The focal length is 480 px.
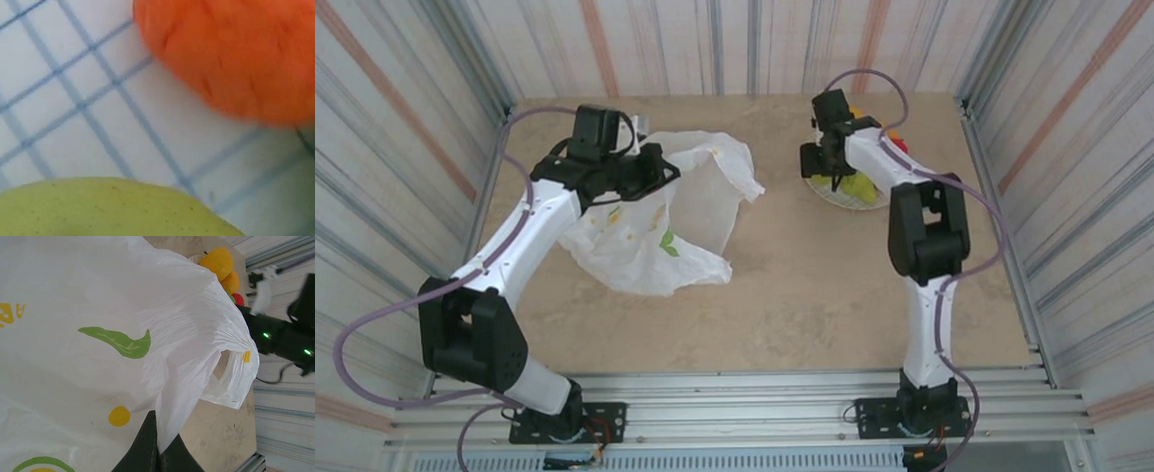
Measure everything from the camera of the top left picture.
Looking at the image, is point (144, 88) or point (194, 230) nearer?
point (194, 230)

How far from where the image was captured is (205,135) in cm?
14.5

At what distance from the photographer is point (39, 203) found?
0.079m

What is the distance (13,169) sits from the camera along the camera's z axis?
0.435 ft

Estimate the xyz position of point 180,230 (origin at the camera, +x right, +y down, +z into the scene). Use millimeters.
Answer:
(4, 19, 81)

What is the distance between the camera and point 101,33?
141 millimetres

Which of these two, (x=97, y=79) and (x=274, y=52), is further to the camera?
(x=97, y=79)

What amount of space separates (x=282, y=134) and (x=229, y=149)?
16mm

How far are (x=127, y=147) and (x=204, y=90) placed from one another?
0.033 m

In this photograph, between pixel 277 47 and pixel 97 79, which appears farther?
pixel 97 79

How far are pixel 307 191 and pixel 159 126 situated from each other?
47 millimetres

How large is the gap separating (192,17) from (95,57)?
48mm

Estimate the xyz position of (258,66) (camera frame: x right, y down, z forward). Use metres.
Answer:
(0.019, -0.010, 0.099)

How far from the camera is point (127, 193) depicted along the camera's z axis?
0.279ft

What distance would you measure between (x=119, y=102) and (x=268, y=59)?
5.4cm

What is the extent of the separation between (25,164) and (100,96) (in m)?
0.029

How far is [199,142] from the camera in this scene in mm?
144

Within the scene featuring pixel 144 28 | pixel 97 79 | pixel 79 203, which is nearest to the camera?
pixel 79 203

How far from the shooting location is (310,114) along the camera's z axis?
0.109 metres

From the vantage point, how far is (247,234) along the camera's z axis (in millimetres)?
146

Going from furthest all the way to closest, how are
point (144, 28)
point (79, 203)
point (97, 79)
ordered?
point (97, 79)
point (144, 28)
point (79, 203)

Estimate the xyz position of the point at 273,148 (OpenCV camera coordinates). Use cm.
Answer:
(3.3, 0.9, 14.8)

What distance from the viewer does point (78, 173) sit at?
13.8 centimetres
